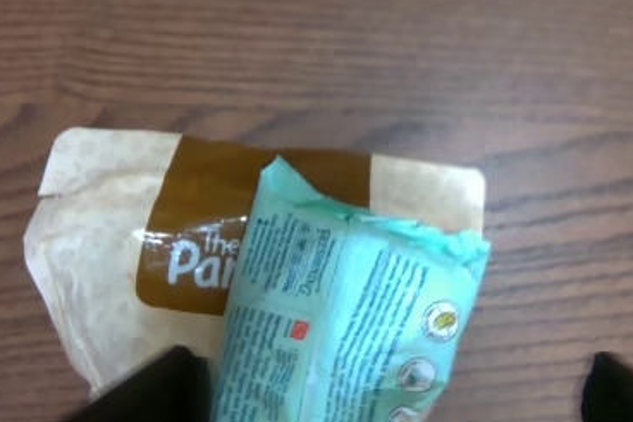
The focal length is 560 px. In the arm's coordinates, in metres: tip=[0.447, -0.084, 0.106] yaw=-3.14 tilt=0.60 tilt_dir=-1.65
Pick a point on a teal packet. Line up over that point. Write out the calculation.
Teal packet: pixel (356, 288)
Going straight down, the gripper lands at: (375, 333)
Error right in the image ≈ -0.006 m
Error up in the image ≈ 0.012 m
Image right, in the arm's axes = (cos(yaw), sin(yaw)) = (cos(-3.14), sin(-3.14)) = (-1.000, -0.002)
Image up, in the arm's axes = (-sin(yaw), cos(yaw)) = (0.002, -1.000)
Move = error right × image right + error up × image up = -0.006 × (-1.000, -0.002) + 0.012 × (0.002, -1.000) = (0.006, -0.012) m
Target = tip + move = (0.447, -0.084) + (0.006, -0.012) = (0.453, -0.096) m
Length of the move = √(0.006² + (-0.012)²) = 0.013 m
Lined up before moving (within 0.02 m)? 0.013 < 0.02, so yes
